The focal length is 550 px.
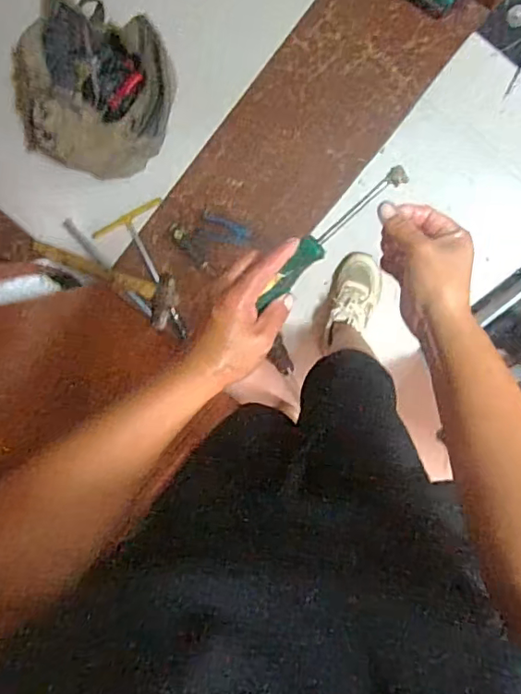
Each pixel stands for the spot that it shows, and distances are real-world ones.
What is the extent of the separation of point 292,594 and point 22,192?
103.2 cm

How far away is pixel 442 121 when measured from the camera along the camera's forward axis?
1038 mm

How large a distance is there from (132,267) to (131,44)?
443 millimetres

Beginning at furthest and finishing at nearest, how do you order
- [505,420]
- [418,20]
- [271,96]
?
[271,96]
[418,20]
[505,420]

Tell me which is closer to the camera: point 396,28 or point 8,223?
point 396,28

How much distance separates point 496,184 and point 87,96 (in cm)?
82.1

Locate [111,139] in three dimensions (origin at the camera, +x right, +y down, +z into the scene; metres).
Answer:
(-0.280, -0.392, 1.021)

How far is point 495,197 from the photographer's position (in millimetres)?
1071

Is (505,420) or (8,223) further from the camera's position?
(8,223)

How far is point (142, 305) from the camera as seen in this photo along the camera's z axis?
1.203m

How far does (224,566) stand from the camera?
613mm

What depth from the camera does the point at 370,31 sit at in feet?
3.200

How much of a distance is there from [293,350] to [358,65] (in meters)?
0.601

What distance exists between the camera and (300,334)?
1.199 meters

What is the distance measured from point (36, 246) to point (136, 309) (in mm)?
256

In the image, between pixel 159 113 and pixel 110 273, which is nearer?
pixel 159 113

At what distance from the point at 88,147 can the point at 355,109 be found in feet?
1.716

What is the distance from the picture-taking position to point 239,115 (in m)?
1.088

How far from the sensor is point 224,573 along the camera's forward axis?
23.88 inches

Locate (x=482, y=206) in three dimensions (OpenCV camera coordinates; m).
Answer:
(0.462, -0.292, 1.083)

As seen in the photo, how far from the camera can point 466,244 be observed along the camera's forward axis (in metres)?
0.418

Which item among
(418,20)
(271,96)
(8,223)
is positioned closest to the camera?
(418,20)

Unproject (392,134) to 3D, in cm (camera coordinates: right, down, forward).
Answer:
(26.7, -43.4, 106.0)
